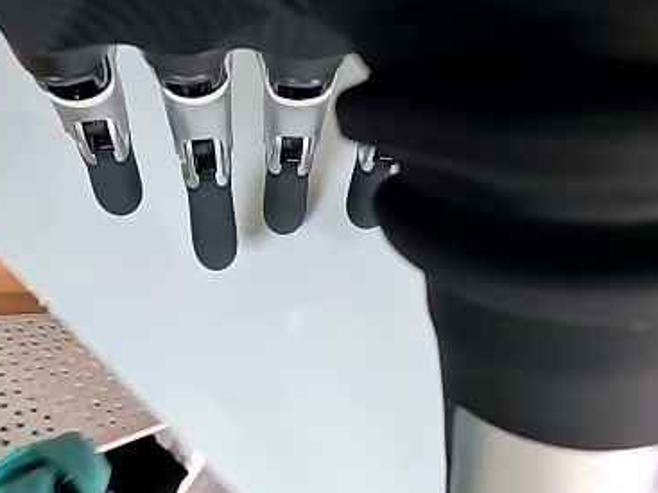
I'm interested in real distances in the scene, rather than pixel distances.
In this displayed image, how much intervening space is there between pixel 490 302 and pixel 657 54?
26 mm

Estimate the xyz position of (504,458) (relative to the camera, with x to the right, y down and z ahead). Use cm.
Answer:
(2.2, 2.7, 7.0)

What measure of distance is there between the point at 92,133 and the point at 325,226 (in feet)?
0.260

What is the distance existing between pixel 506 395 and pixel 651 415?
0.57 inches

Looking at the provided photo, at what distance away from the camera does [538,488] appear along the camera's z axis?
0.227ft

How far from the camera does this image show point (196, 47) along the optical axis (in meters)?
0.082

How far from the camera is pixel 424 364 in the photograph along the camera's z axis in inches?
7.64

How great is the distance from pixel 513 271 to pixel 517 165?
0.035 feet

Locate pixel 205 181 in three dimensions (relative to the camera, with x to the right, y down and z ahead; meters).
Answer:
(-0.035, -0.018, 0.160)

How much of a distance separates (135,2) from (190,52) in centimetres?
1.3

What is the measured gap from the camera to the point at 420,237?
6.5cm

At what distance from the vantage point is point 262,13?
0.072 metres

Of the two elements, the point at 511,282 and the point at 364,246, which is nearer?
the point at 511,282

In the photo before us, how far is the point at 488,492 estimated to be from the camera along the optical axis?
74 mm

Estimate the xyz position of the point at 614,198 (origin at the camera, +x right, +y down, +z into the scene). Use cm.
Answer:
(2.4, -0.4, 5.2)

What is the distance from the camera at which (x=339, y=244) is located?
19.2 centimetres

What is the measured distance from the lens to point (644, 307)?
0.177ft

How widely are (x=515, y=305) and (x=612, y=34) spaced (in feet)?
0.082

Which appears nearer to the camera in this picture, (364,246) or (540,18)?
(540,18)

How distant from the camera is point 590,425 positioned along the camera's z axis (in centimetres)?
6.3
